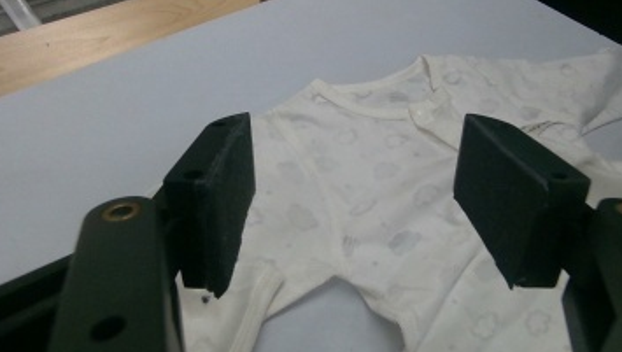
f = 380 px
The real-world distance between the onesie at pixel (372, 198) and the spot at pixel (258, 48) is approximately 0.17 metres.
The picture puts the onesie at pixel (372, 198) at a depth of 0.25 metres.
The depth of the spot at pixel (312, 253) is 0.23 metres.
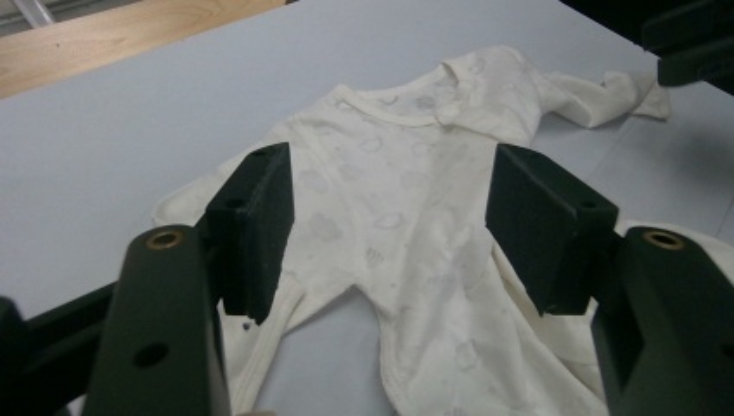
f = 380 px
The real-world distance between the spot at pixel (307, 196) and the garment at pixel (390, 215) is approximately 0.05 metres.
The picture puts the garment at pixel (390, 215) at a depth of 0.24 metres.
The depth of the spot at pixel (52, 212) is 0.20 metres.
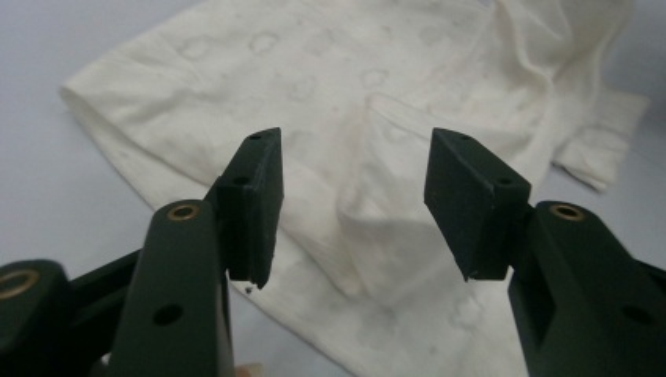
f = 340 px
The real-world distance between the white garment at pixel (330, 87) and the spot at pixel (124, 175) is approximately 0.12 metres.
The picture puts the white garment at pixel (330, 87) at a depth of 0.20 metres.
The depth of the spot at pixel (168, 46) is 0.18 metres.
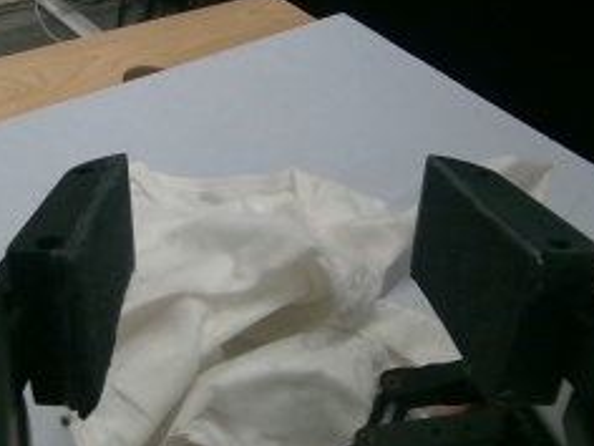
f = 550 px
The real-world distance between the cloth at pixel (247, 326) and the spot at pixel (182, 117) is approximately 0.21 metres.
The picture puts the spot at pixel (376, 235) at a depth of 0.34 metres.
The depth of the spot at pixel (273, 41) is 0.52 metres.
